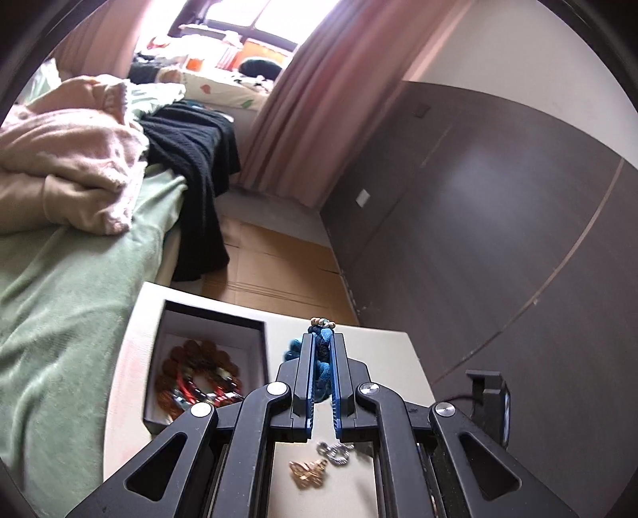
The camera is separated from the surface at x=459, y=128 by 30 inches.
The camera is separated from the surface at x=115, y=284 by 9 inches.
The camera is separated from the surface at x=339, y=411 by 3 inches.
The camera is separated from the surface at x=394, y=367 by 14 inches.
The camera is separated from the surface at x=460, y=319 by 26 inches.
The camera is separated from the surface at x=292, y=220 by 59 inches.
